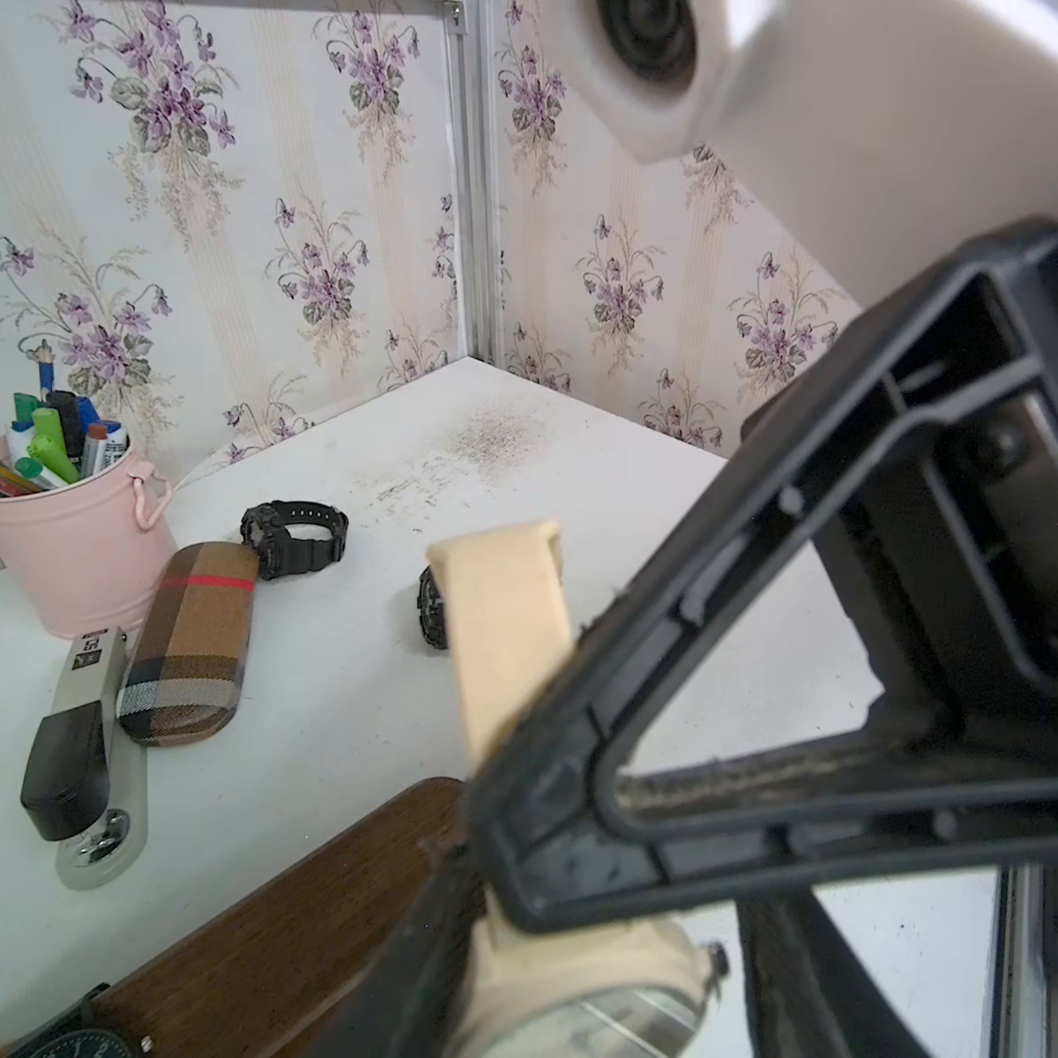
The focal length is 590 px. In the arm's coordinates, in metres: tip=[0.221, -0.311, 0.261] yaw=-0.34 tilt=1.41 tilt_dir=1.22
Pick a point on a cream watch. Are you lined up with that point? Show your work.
Cream watch: at (505, 642)
Spot straight below the gripper: (619, 857)
Offset right in the image ≈ -0.016 m
Offset up in the image ≈ 0.002 m
Image right, in the arm's axes = (cos(yaw), sin(yaw)) = (cos(-0.34), sin(-0.34)) = (0.943, -0.333)
Image up, in the arm's axes = (-sin(yaw), cos(yaw)) = (0.333, 0.943)
Move = offset right × image right + offset up × image up = -0.016 × (0.943, -0.333) + 0.002 × (0.333, 0.943) = (-0.014, 0.007) m
Goal = tip + move = (0.221, -0.311) + (-0.014, 0.007) = (0.207, -0.304) m
Distance to move = √((-0.014)² + 0.007²) = 0.016 m
Lined up (within 0.02 m)? 0.016 < 0.02, so yes
